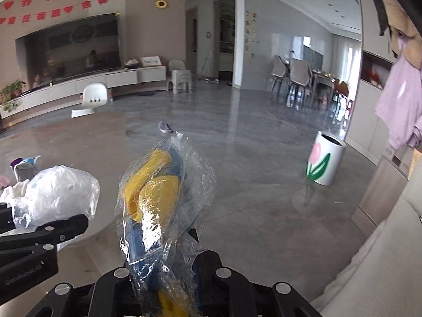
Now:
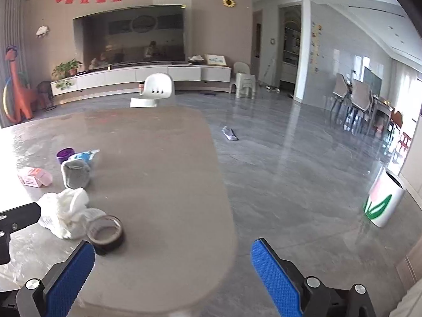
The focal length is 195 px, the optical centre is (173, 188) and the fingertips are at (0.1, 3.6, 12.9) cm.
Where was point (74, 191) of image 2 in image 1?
[23, 182]
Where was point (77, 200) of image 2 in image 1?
[26, 187]
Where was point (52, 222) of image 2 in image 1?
[11, 204]
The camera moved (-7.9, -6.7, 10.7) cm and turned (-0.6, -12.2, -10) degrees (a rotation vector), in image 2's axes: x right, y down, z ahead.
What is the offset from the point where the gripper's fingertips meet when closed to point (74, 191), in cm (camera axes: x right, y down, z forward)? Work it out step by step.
In image 1: (23, 182)
Lens distortion: too large to triangulate
Depth ≈ 26.8 cm
Right of the camera ≈ -14.9 cm
Down from the camera ≈ 0.4 cm
Offset = (right, down, depth) - fingertips = (-14.9, 0.4, 26.8) - (0.1, 3.6, 12.9) = (-15.0, -3.2, 13.9) cm
Would closing now pinch that exact spot? no
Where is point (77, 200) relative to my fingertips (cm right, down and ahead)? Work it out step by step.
In image 1: (26, 187)
Lens distortion: too large to triangulate
Depth ≈ 25.8 cm
Right of the camera ≈ -13.8 cm
Down from the camera ≈ 1.7 cm
Offset = (right, down, depth) - fingertips = (-13.8, 1.7, 25.8) - (0.1, 3.6, 12.9) = (-13.9, -1.9, 12.9) cm
Would closing now pinch that exact spot? no
